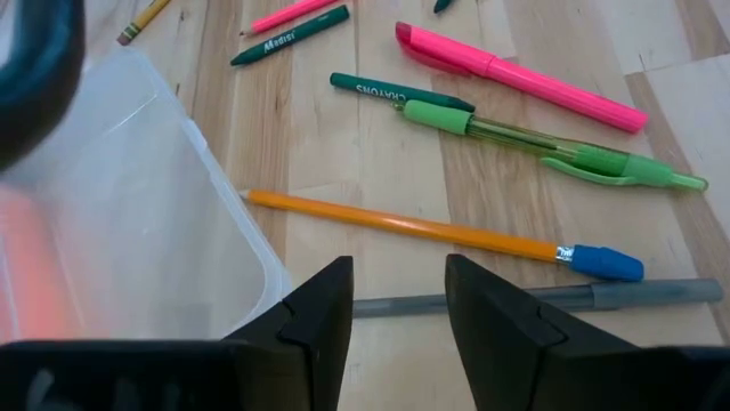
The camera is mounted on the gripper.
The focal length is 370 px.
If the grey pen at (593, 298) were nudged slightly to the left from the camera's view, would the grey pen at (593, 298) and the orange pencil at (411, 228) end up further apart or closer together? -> closer together
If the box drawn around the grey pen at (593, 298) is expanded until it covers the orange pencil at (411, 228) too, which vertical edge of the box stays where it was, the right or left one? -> right
